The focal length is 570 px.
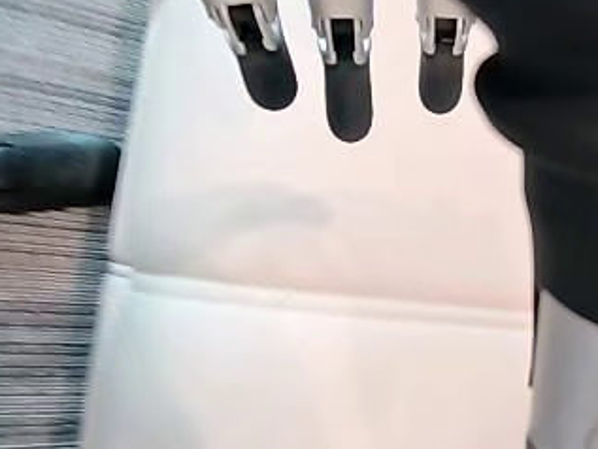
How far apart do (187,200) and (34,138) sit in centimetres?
39.4

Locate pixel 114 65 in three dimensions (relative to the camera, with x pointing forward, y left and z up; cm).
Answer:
(62.2, 17.5, 15.7)

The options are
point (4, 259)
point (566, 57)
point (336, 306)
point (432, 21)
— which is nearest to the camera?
point (566, 57)

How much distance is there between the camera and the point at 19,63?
23.69 inches

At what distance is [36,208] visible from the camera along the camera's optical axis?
1.936 feet

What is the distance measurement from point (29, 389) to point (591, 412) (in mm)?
597

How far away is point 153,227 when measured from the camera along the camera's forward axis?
26.7cm

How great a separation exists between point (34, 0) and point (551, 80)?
65.1 cm

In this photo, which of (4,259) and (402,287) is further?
(4,259)

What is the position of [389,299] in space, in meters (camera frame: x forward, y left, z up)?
(0.226, -0.036, -0.030)

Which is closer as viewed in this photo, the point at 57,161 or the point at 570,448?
the point at 570,448

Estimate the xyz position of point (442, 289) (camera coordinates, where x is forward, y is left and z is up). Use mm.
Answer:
(229, -59, -27)

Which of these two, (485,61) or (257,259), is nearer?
(485,61)

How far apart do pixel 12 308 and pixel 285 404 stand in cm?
43.3

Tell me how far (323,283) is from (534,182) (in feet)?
0.568

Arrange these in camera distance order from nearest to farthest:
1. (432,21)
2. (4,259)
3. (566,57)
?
(566,57) → (432,21) → (4,259)

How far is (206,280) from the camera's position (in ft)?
0.796

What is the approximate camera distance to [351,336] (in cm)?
22.3

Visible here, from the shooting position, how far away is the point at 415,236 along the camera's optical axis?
23.0cm

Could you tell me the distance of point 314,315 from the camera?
226 millimetres

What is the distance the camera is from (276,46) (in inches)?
6.14

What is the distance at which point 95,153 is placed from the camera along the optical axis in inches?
23.73

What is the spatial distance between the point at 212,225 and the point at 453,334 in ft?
0.355
